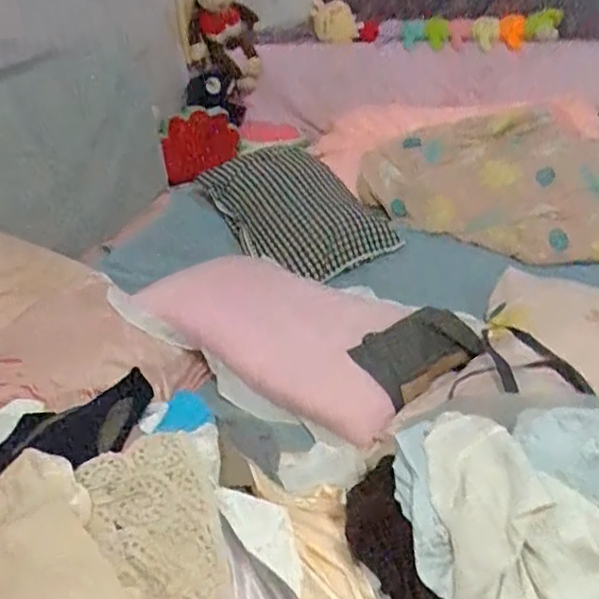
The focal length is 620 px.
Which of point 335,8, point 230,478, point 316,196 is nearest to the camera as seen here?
point 230,478

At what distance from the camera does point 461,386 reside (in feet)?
3.59

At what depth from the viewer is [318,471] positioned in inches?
38.53

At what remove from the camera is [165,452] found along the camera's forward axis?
807 millimetres

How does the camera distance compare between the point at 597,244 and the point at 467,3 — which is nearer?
the point at 597,244

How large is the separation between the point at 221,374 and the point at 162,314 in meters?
0.24

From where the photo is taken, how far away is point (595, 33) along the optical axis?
1.97 metres

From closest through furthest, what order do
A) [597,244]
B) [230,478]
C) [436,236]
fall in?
[230,478], [597,244], [436,236]

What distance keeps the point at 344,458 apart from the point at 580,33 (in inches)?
67.58

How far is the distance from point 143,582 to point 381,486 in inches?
13.35

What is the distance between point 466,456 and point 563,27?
5.714 feet

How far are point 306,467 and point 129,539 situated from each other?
1.158ft

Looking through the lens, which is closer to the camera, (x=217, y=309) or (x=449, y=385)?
(x=449, y=385)

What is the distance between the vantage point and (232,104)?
2.53 metres

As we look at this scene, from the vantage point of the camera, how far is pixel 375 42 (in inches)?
93.18

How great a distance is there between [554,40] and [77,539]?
2060 millimetres

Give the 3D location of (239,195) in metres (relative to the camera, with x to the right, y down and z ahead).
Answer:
(-0.193, -0.337, 1.990)

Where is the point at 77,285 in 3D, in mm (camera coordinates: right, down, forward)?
(-536, -33, 1485)

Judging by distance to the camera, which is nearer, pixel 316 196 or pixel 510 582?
pixel 510 582

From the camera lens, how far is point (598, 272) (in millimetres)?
1604

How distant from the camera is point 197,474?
2.568ft

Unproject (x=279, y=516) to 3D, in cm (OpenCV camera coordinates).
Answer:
(-2.5, 26.8, 76.3)

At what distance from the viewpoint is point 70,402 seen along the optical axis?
1084 millimetres
